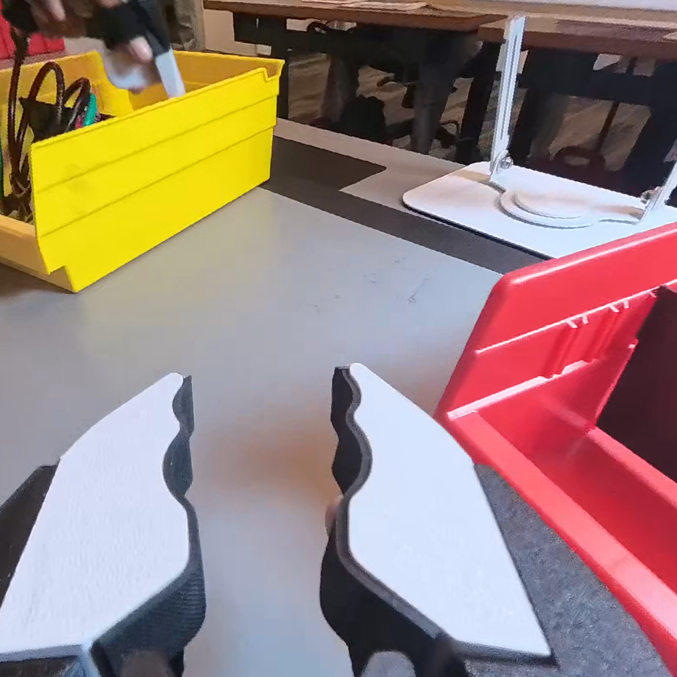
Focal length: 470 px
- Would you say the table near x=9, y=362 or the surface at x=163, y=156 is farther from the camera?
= surface at x=163, y=156
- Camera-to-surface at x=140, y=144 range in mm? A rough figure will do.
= 336
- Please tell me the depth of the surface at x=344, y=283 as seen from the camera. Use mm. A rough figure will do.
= 365
